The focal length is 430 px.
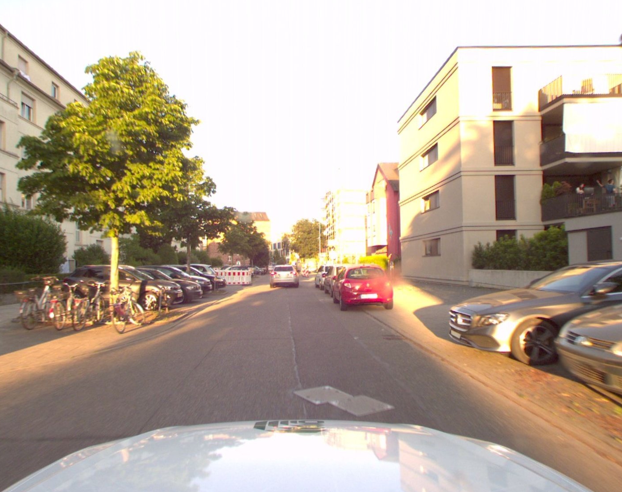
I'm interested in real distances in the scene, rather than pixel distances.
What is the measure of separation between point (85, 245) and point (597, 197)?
3629 cm

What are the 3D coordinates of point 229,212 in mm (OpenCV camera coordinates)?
(-4478, -1802, 23177)

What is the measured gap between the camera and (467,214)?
23.4m

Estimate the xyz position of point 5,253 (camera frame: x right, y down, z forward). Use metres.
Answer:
(-14.62, 0.34, 19.66)

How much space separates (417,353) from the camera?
7.66 metres

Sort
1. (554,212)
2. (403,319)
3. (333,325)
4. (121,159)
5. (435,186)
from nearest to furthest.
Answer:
1. (333,325)
2. (403,319)
3. (121,159)
4. (554,212)
5. (435,186)

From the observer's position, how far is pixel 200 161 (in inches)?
534

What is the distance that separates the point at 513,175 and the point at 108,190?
20.2m

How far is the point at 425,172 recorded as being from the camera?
29.2 m

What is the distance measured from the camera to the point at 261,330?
32.4 feet

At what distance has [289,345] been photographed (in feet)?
26.4

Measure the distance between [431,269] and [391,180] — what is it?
79.2 feet

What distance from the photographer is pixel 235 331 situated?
984 centimetres

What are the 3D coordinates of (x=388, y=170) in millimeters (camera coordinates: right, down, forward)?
(9202, -8997, 53106)

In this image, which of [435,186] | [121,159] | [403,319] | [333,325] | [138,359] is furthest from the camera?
[435,186]

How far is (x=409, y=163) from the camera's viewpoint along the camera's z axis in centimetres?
3303

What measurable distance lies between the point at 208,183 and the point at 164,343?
15036mm

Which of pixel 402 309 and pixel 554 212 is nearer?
pixel 402 309

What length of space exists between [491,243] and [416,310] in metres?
11.7

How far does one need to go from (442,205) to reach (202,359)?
21969mm

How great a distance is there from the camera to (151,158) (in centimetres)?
1206

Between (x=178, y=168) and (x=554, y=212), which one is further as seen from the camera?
(x=554, y=212)

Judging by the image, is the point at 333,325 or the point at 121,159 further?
the point at 121,159
